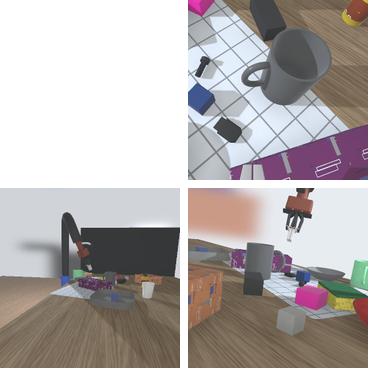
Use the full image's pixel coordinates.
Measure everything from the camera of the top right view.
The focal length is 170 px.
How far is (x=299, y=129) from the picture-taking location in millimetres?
292

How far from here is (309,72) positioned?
0.954 ft

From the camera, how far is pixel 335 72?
0.353 m

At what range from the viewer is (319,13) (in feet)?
1.324

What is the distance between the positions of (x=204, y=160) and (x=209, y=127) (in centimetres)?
4.7

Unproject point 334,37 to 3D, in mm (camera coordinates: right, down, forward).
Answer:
(119, -113, 387)

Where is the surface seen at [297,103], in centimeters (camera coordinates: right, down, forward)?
(3.3, 2.4, 30.8)

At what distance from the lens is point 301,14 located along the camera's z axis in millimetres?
391

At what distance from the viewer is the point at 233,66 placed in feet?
1.003

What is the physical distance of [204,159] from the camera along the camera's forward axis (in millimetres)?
241

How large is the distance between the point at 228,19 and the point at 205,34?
0.187 feet

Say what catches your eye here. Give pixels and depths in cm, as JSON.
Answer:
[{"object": "bolt", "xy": [202, 66], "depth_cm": 27.9}, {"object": "block", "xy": [266, 15], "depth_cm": 32.3}, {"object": "plug", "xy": [228, 129], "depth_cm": 25.3}, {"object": "mug", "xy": [296, 61], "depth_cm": 30.6}, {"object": "cube", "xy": [199, 99], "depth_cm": 24.0}]

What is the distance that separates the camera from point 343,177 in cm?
22.4
